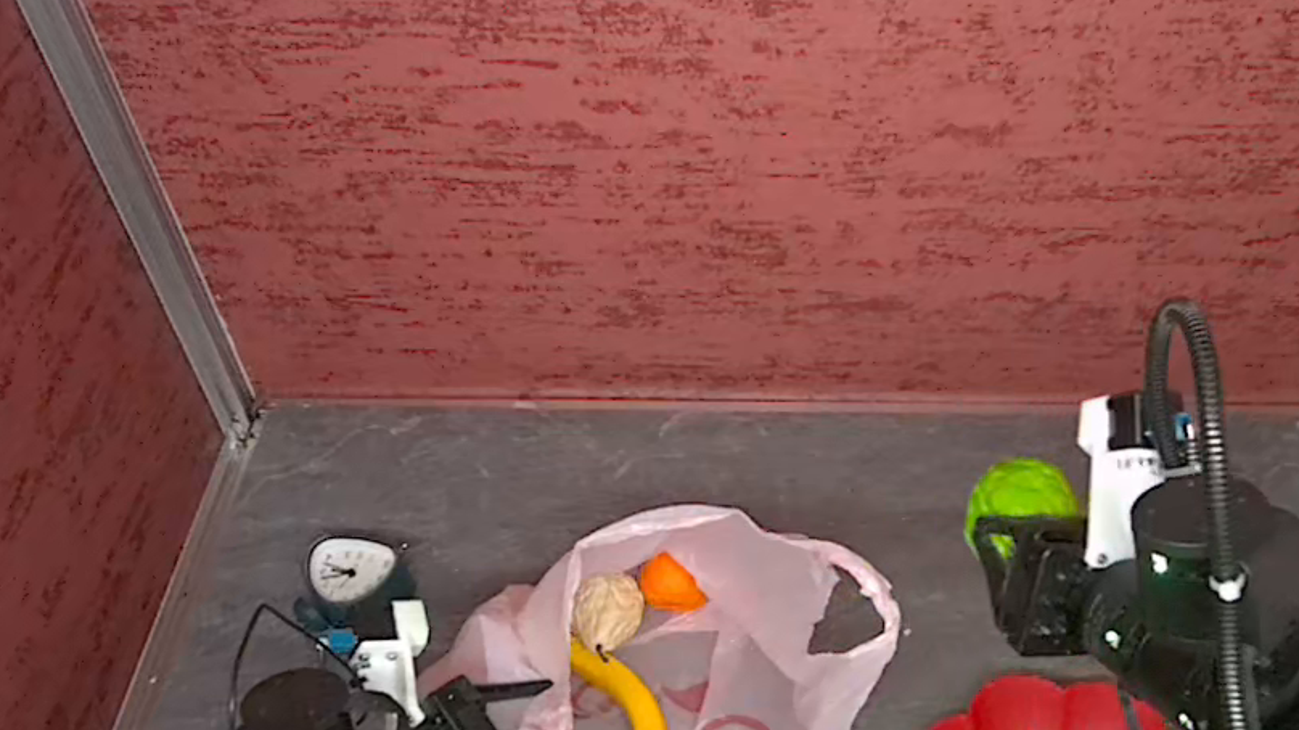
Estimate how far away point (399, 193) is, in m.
1.07
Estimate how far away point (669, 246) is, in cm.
111.2
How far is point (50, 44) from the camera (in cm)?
93.6
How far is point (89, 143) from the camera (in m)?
0.99
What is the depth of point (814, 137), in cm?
101.2
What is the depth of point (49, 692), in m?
0.95
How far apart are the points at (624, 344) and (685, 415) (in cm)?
10.0
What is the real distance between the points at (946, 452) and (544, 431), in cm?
42.0
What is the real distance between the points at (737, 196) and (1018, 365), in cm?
36.5
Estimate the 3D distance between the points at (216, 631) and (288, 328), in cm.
32.4
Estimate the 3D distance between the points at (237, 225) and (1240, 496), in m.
0.95
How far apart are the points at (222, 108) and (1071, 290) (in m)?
0.80
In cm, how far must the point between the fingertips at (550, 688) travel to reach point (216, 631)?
42.9
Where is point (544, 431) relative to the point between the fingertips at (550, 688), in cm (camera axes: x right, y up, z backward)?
-7.4, 21.1, -40.7
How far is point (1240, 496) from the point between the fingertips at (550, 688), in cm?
48.4
